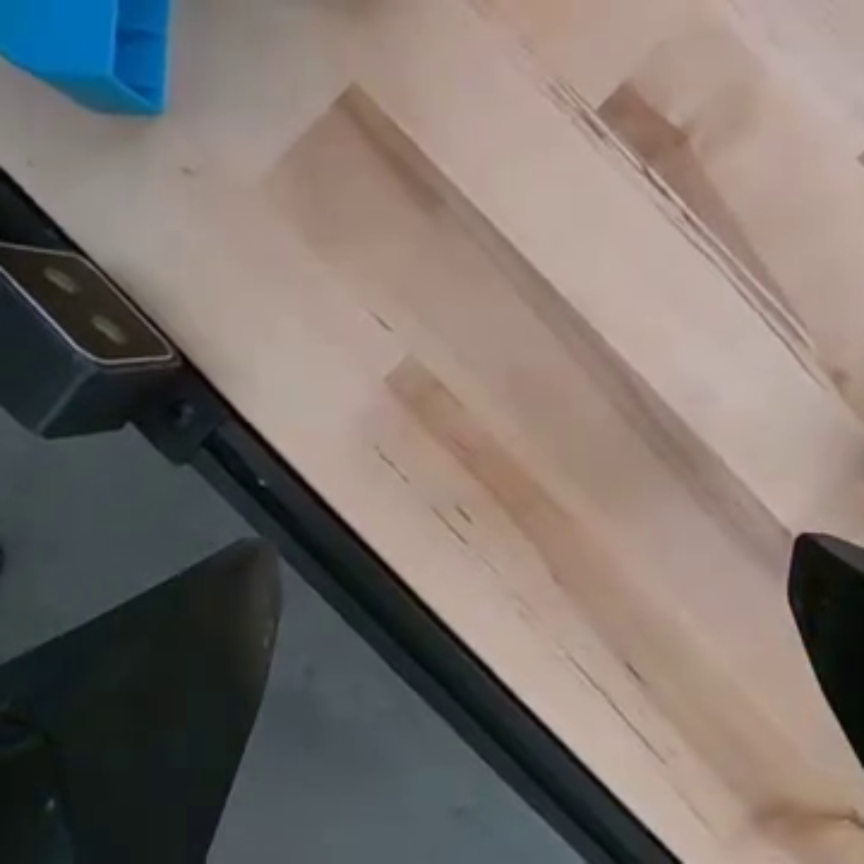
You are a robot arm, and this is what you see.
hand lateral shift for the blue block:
110 millimeters to the left
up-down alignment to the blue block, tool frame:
80 millimeters up
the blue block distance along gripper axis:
124 millimeters
